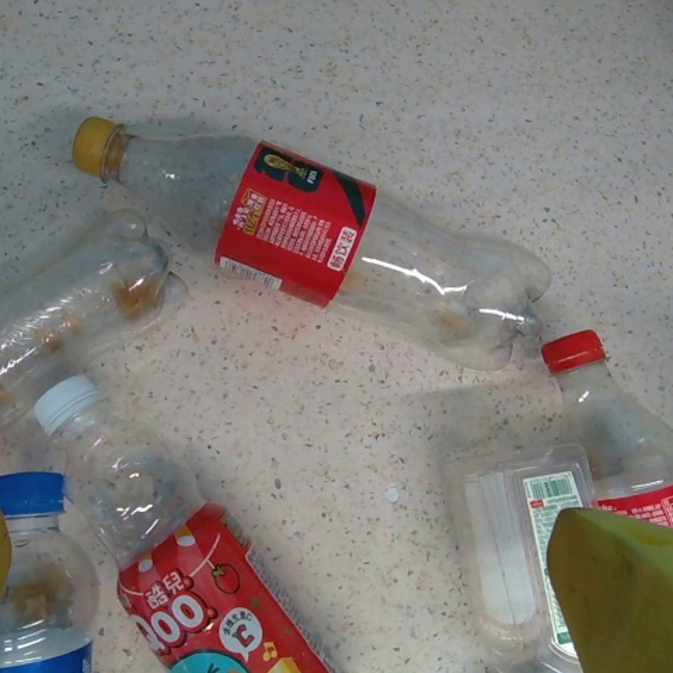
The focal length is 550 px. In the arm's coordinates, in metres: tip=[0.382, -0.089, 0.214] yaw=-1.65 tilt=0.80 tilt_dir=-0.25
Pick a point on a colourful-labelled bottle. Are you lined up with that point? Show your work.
Colourful-labelled bottle: at (195, 589)
Spot straight below the gripper: (218, 521)
Offset right in the image ~ -0.009 m
Offset up in the image ~ -0.026 m
Image right, in the arm's axes = (cos(yaw), sin(yaw)) = (cos(-1.65), sin(-1.65)) = (-0.079, -0.997)
Image up, in the arm's axes = (-sin(yaw), cos(yaw)) = (0.997, -0.079)
Move = offset right * image right + offset up * image up = -0.009 * (-0.079, -0.997) + (-0.026) * (0.997, -0.079) = (-0.025, 0.011) m
Goal = tip + move = (0.382, -0.089) + (-0.025, 0.011) = (0.357, -0.078) m
Distance to move = sqrt((-0.025)**2 + 0.011**2) = 0.027 m
Lined up (within 0.02 m)? 0.027 >= 0.02, so no
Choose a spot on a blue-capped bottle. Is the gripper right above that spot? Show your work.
Blue-capped bottle: at (39, 631)
Spot straight below the gripper: (218, 521)
Offset right in the image ~ -0.069 m
Offset up in the image ~ -0.043 m
Image right, in the arm's axes = (cos(yaw), sin(yaw)) = (cos(-1.65), sin(-1.65)) = (-0.079, -0.997)
Image up, in the arm's axes = (-sin(yaw), cos(yaw)) = (0.997, -0.079)
Move = offset right * image right + offset up * image up = -0.069 * (-0.079, -0.997) + (-0.043) * (0.997, -0.079) = (-0.037, 0.072) m
Goal = tip + move = (0.382, -0.089) + (-0.037, 0.072) = (0.345, -0.017) m
Distance to move = sqrt((-0.037)**2 + 0.072**2) = 0.081 m
Lined up (within 0.02 m)? 0.081 >= 0.02, so no
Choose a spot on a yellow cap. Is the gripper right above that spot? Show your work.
Yellow cap: at (93, 133)
Spot straight below the gripper: (218, 521)
Offset right in the image ~ -0.071 m
Offset up in the image ~ 0.187 m
Image right, in the arm's axes = (cos(yaw), sin(yaw)) = (cos(-1.65), sin(-1.65)) = (-0.079, -0.997)
Image up, in the arm's axes = (-sin(yaw), cos(yaw)) = (0.997, -0.079)
Move = offset right * image right + offset up * image up = -0.071 * (-0.079, -0.997) + 0.187 * (0.997, -0.079) = (0.192, 0.056) m
Goal = tip + move = (0.382, -0.089) + (0.192, 0.056) = (0.574, -0.033) m
Distance to move = sqrt(0.192**2 + 0.056**2) = 0.200 m
Lined up (within 0.02 m)? 0.200 >= 0.02, so no
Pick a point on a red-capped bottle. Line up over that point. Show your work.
Red-capped bottle: at (644, 468)
Spot straight below the gripper: (218, 521)
Offset right in the image ~ 0.205 m
Offset up in the image ~ 0.024 m
Image right, in the arm's axes = (cos(yaw), sin(yaw)) = (cos(-1.65), sin(-1.65)) = (-0.079, -0.997)
Image up, in the arm's axes = (-sin(yaw), cos(yaw)) = (0.997, -0.079)
Move = offset right * image right + offset up * image up = 0.205 * (-0.079, -0.997) + 0.024 * (0.997, -0.079) = (0.008, -0.206) m
Goal = tip + move = (0.382, -0.089) + (0.008, -0.206) = (0.390, -0.295) m
Distance to move = sqrt(0.008**2 + (-0.206)**2) = 0.206 m
Lined up before moving (within 0.02 m)? 0.206 >= 0.02, so no
